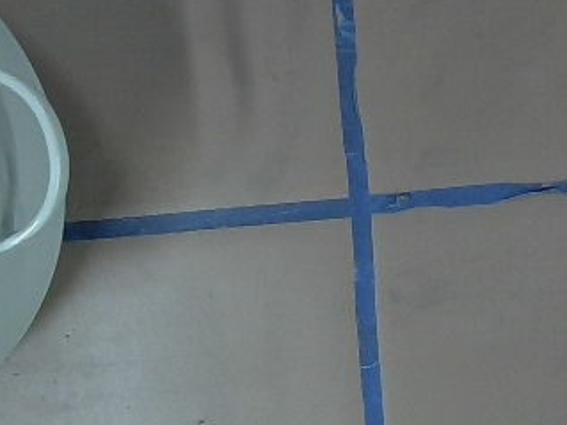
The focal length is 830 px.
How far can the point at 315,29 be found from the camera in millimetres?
411

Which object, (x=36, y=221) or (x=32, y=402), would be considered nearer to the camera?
(x=36, y=221)

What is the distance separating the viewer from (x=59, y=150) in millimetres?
306

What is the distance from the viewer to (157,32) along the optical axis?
417 millimetres

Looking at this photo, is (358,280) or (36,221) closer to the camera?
(36,221)

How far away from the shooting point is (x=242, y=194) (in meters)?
0.42

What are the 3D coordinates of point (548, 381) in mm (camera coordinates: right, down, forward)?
(136, 87, 422)

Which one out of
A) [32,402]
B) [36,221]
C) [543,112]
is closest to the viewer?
[36,221]

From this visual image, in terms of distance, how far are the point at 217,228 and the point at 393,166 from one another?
3.70 inches

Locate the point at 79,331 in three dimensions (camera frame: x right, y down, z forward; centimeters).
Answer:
(-10.9, 6.4, 43.6)

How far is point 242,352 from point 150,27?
171mm

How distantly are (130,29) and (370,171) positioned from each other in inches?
5.44

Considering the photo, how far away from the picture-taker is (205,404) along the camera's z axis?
0.44m

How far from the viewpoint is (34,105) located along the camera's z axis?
0.990 ft

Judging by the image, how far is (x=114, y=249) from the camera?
0.43 meters

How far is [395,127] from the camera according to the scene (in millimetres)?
414

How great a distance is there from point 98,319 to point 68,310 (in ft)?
0.06

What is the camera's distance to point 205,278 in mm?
428

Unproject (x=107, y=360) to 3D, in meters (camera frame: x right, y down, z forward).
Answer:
(-0.095, 0.079, 0.437)

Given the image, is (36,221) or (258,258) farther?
(258,258)

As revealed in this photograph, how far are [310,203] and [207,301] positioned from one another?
0.244ft

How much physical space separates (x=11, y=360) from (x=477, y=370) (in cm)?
24.8

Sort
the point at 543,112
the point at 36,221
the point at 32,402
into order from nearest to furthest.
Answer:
the point at 36,221 < the point at 543,112 < the point at 32,402
